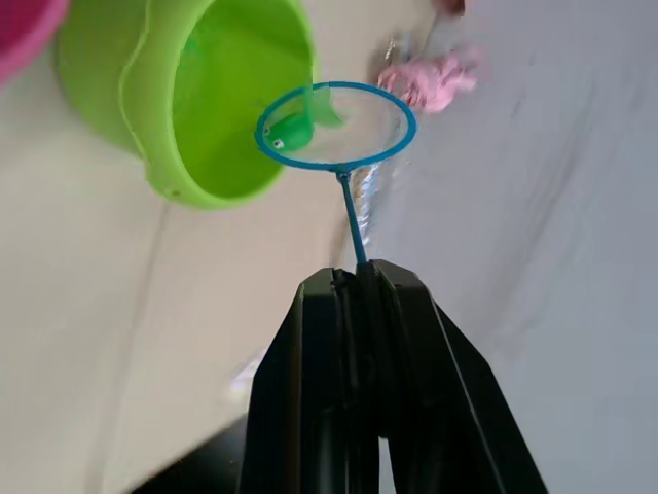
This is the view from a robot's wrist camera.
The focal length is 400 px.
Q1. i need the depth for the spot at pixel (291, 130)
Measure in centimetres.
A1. Approx. 18.9cm

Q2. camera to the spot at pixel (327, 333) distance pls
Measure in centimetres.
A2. Approx. 6.6cm

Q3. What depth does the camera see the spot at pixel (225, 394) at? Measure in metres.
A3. Approx. 0.465m

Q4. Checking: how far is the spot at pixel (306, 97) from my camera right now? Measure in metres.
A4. Approx. 0.194m

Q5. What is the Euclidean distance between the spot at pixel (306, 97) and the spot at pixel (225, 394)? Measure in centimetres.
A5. Approx. 38.1cm

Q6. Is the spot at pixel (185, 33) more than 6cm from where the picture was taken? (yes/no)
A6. Yes

